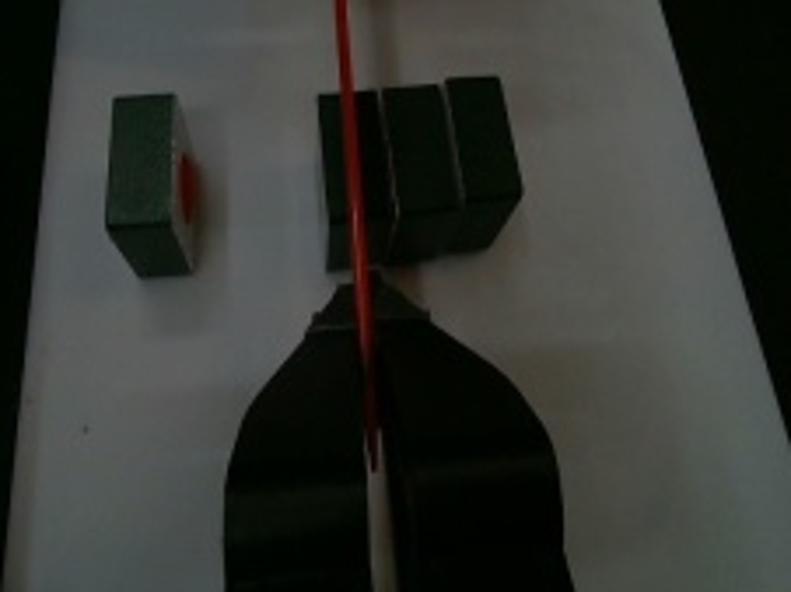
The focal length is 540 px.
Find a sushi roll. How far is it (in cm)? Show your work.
Position in the image: (428, 162)
Edges: (393, 175), (452, 173)
Size in the image = √((452 - 393)² + (175 - 173)²) = 59 px
Real size ≈ 1.8 cm
Depth = focal length × real size / size in the image = 540 × 1.8 / 59 = 16.5 cm
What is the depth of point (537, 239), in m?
0.199
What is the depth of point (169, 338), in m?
0.185
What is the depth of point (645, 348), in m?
0.190
